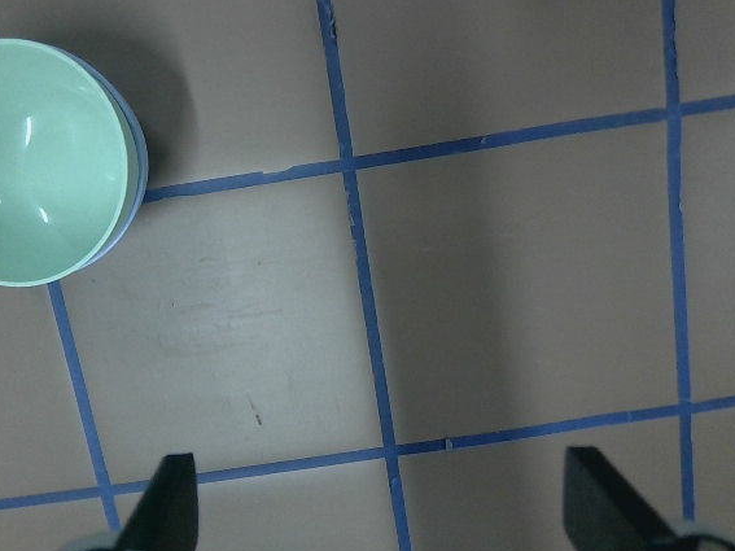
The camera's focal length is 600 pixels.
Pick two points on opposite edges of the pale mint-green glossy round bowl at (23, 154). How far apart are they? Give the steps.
Actual size ≈ 15.1 cm
Edges: (27, 42), (27, 284)
Apparent size = 284 - 42 = 242 px
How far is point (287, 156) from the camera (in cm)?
44.9
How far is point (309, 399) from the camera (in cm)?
49.0
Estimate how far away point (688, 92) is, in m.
0.435
